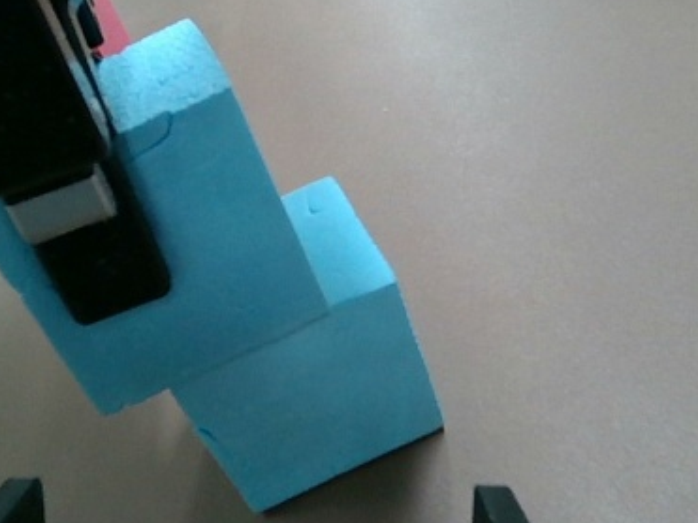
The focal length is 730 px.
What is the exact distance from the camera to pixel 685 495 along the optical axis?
0.19 metres

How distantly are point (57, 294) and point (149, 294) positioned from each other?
0.060ft

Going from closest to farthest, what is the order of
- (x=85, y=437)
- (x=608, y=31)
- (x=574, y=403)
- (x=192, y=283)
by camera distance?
(x=192, y=283)
(x=574, y=403)
(x=85, y=437)
(x=608, y=31)

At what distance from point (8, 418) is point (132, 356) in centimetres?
14.7

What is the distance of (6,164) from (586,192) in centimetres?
21.8

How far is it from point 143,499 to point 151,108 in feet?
0.48

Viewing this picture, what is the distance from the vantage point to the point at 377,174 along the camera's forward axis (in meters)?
0.32

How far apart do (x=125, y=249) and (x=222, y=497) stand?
0.11 m

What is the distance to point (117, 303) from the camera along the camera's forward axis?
0.15 metres

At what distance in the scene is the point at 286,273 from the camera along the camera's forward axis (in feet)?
0.54

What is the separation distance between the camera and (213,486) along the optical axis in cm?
22.8

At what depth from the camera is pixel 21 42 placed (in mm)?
104

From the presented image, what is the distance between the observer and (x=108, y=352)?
6.27 inches

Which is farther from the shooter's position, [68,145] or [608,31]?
[608,31]

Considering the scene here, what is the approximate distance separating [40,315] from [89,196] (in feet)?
0.12

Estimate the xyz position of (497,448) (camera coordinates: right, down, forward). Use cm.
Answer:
(4.2, 5.3, 21.1)

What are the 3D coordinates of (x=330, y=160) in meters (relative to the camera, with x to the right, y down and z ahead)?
(-0.009, -0.048, 0.342)

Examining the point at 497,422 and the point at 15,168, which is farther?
the point at 497,422

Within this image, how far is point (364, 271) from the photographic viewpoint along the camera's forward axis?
0.18 meters

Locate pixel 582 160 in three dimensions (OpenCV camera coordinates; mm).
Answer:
(92, -40, 291)

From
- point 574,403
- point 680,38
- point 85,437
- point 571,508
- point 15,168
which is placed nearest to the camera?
point 15,168

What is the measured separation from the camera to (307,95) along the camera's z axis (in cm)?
39.5

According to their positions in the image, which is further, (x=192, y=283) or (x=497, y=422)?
(x=497, y=422)
